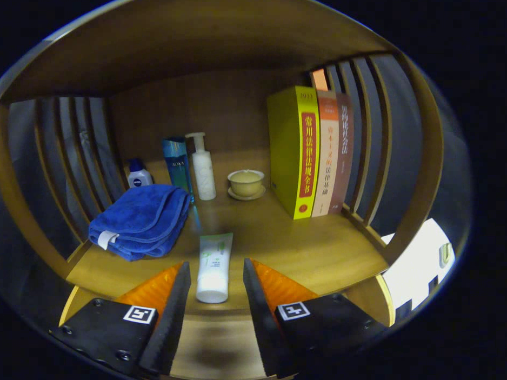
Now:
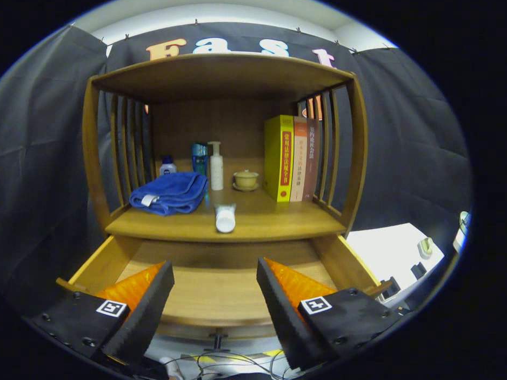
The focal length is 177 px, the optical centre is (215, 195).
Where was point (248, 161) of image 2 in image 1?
[247, 155]
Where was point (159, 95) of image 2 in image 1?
[111, 80]
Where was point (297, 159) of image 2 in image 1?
[325, 156]
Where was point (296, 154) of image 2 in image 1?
[323, 149]
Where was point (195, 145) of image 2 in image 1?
[167, 142]
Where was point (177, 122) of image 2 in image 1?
[142, 111]
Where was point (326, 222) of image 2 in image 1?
[365, 260]
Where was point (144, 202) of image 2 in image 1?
[100, 243]
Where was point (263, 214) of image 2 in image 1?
[275, 250]
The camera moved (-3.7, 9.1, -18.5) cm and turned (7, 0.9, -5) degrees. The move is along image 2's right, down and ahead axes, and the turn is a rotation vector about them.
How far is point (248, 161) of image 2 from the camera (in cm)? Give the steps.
Match in image 1: (247, 155)
Lens distortion: too large to triangulate
Depth by eye: about 65.5 cm
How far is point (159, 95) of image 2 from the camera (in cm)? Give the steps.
Match in image 1: (111, 80)
Lens distortion: too large to triangulate
Depth by eye: about 49.0 cm
